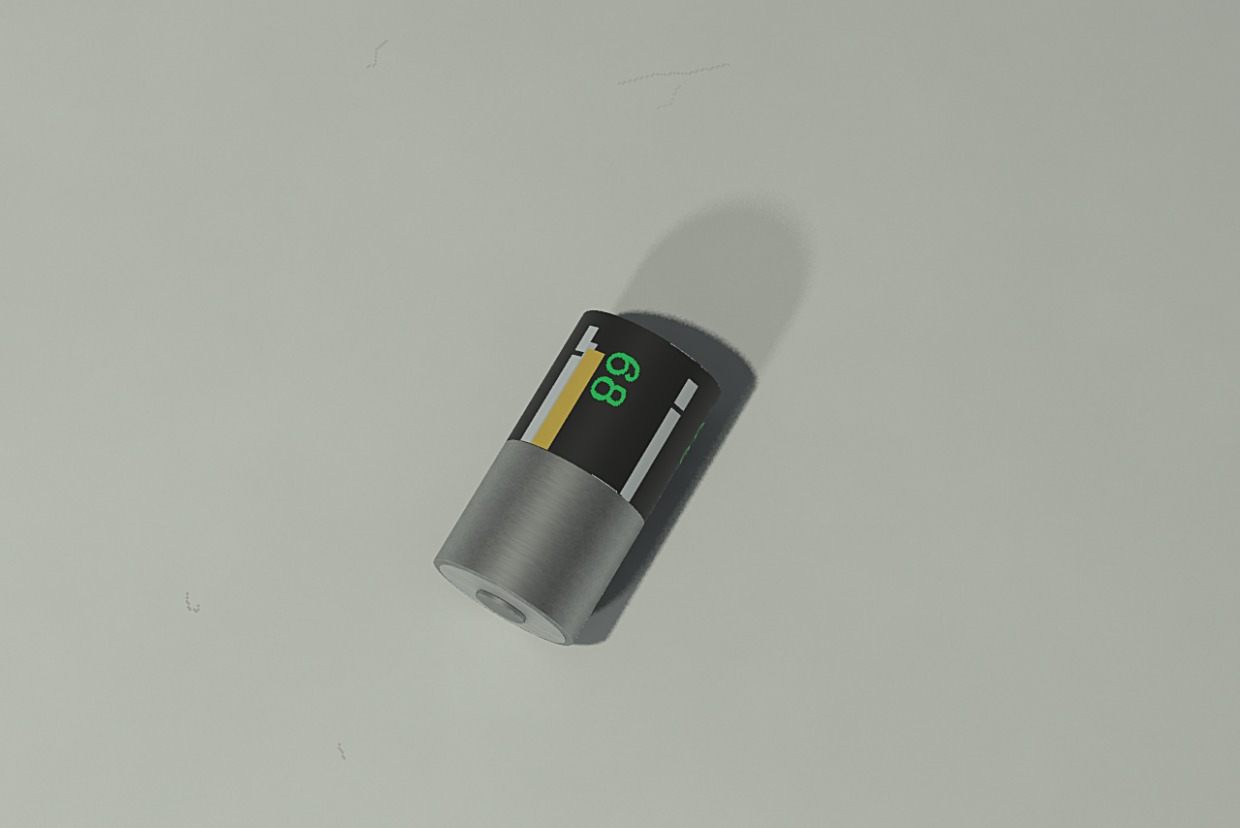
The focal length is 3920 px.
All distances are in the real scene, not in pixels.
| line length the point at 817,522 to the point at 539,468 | 0.07 m. |
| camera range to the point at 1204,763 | 0.80 m. |
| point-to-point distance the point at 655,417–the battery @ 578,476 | 0.02 m. |
